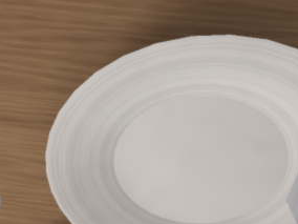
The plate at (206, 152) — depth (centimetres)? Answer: Depth: 24.4 cm.
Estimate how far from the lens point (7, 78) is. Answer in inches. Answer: It's about 8.8 in away.
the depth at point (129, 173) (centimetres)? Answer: 25.9 cm.
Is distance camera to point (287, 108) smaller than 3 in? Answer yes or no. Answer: no
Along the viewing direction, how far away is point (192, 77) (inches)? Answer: Its depth is about 8.1 in.
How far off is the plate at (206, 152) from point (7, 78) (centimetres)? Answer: Roughly 14.2 cm in a straight line.
